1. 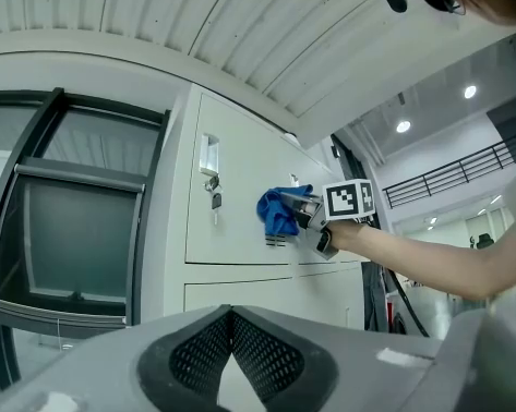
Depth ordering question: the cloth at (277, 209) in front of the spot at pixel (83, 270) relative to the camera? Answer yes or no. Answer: Yes.
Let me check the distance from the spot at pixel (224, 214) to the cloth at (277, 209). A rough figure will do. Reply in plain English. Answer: 0.13 m or so.
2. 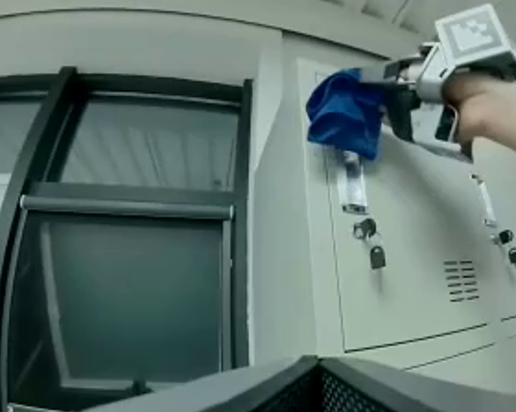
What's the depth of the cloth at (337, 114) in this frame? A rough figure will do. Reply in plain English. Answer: Its depth is about 0.31 m.
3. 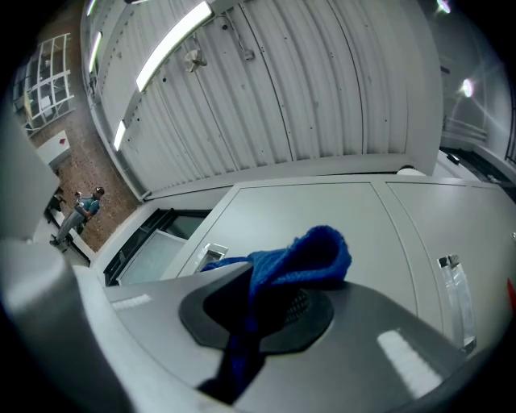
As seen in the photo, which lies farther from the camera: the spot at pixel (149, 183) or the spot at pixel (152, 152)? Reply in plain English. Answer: the spot at pixel (149, 183)
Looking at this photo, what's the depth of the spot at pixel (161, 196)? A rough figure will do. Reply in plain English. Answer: Somewhere near 2.39 m.
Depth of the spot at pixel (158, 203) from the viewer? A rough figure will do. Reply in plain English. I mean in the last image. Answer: Somewhere near 2.58 m.
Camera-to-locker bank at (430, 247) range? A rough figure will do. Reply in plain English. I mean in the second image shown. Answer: The camera is 0.33 m from the locker bank at (430, 247).
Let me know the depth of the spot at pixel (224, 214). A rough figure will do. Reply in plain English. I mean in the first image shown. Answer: About 0.30 m from the camera.
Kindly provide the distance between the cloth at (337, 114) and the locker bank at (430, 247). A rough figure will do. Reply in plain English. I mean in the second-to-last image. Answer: Best guess: 0.22 m.
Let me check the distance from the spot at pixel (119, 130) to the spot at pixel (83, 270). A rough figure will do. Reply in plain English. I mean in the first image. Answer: Estimated: 1.03 m.
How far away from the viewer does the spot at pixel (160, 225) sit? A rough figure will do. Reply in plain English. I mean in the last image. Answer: The depth is 2.10 m.
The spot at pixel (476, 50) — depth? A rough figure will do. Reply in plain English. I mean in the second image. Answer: 0.20 m, roughly.
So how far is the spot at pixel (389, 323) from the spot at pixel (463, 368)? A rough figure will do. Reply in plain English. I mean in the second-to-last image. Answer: The distance is about 0.14 m.
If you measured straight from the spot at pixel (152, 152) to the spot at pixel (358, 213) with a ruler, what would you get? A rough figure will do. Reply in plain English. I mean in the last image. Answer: roughly 3.05 m
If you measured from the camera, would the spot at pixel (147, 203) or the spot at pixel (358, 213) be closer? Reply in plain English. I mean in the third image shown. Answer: The spot at pixel (358, 213) is in front.
